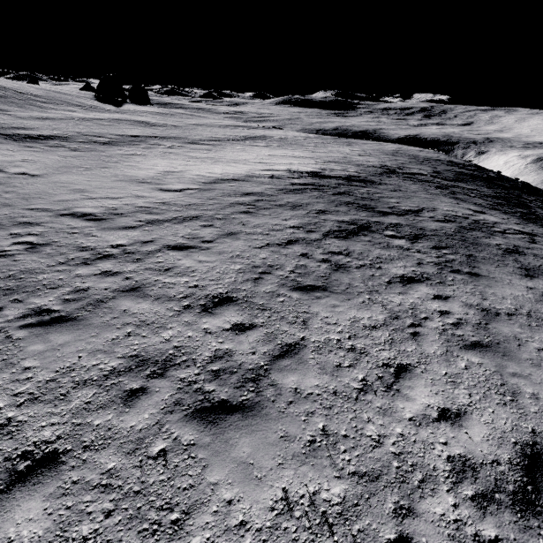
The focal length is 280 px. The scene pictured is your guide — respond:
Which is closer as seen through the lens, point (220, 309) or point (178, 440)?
point (178, 440)

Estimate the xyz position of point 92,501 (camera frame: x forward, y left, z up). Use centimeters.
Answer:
(337, 213, -274)

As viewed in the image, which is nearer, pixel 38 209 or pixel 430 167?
pixel 38 209

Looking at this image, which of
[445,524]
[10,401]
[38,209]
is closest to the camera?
[445,524]

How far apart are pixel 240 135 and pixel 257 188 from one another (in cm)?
2652

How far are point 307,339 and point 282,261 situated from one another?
11.0ft

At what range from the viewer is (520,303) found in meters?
8.27

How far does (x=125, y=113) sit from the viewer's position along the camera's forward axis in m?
49.3

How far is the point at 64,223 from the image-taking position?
10005 mm

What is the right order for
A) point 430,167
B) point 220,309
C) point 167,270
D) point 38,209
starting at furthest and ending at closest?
point 430,167 → point 38,209 → point 167,270 → point 220,309

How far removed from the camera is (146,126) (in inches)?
1485

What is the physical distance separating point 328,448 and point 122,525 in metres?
2.68

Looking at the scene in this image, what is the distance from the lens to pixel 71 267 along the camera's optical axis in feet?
25.3

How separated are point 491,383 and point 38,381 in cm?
811

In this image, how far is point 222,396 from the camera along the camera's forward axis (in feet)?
15.3

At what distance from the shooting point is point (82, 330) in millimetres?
5731

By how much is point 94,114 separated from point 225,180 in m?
38.7

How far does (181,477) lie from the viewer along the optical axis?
12.0ft

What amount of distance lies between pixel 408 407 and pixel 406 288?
168 inches

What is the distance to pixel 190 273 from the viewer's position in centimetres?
783

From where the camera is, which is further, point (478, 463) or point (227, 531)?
point (478, 463)

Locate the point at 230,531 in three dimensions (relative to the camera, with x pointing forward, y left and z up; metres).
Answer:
(3.22, 0.46, -2.98)

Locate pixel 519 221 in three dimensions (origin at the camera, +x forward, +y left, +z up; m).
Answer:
(18.04, -16.04, 3.25)
